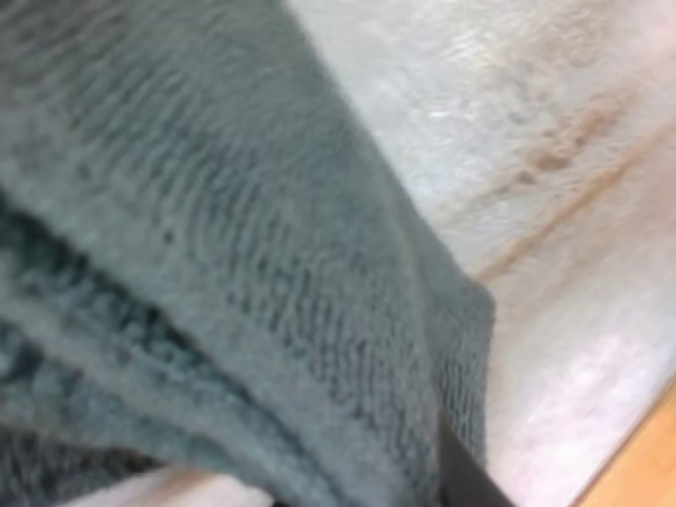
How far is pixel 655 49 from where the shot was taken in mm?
282
